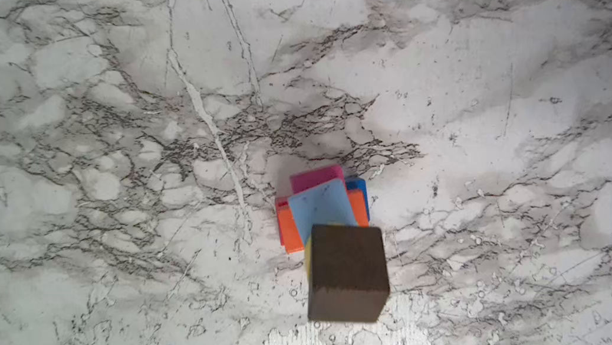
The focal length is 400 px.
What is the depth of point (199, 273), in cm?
32.0
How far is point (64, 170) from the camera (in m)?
0.318
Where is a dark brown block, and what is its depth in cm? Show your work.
Location: (349, 289)
Edge pixels: (311, 272), (387, 274)
Size in the image = sqrt((387 - 311)^2 + (274 - 272)^2) = 76 px
Real size: about 3.0 cm
Depth = focal length * real size / size in the image = 400 * 3.0 / 76 = 15.8 cm
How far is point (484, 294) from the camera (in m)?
0.319
